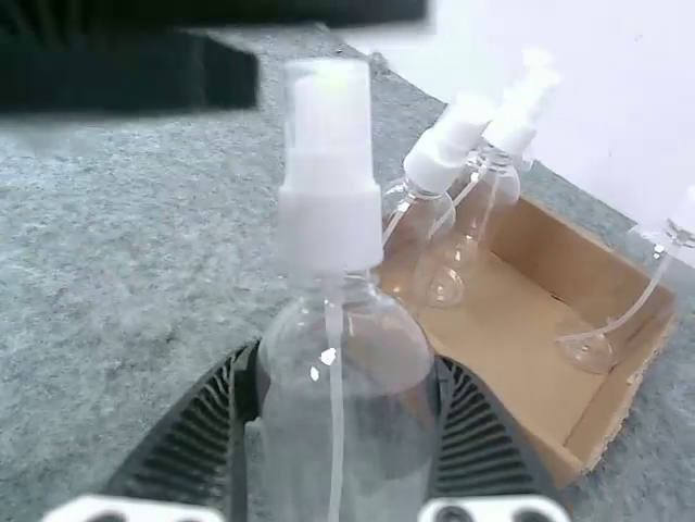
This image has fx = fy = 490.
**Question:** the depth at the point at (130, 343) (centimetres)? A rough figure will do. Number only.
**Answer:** 25

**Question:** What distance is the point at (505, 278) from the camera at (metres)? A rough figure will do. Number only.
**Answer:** 0.35

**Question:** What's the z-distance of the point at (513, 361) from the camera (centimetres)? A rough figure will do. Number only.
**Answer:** 30

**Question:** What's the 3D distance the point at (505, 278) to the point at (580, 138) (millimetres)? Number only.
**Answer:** 186

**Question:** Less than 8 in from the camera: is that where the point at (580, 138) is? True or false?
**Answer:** False

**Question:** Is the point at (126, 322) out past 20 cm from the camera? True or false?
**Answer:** True

